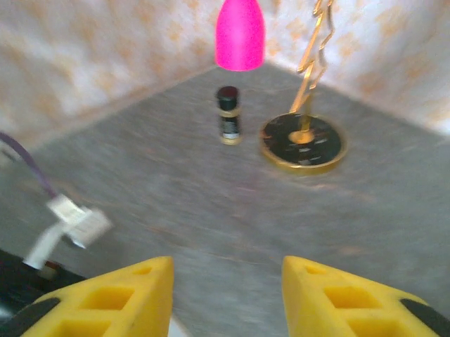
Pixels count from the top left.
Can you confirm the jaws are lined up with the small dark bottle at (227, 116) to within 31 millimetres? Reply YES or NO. NO
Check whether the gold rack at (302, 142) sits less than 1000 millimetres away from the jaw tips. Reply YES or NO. YES
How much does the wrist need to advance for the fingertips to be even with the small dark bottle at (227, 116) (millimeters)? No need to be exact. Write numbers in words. three hundred ninety-seven millimetres
